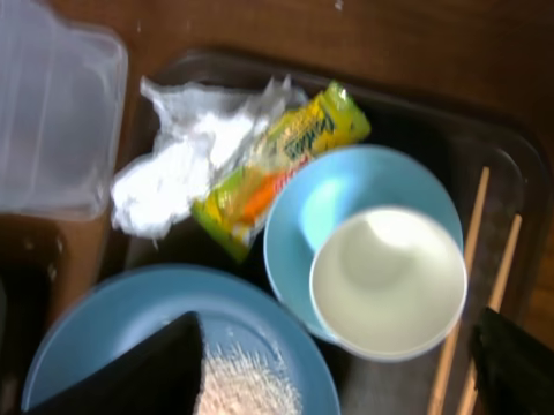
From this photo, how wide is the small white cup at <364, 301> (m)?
~0.078 m
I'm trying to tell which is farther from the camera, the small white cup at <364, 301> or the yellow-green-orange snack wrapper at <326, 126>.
The yellow-green-orange snack wrapper
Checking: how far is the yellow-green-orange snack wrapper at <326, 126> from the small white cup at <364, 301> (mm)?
~124 mm
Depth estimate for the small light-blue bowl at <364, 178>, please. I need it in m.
~0.235 m
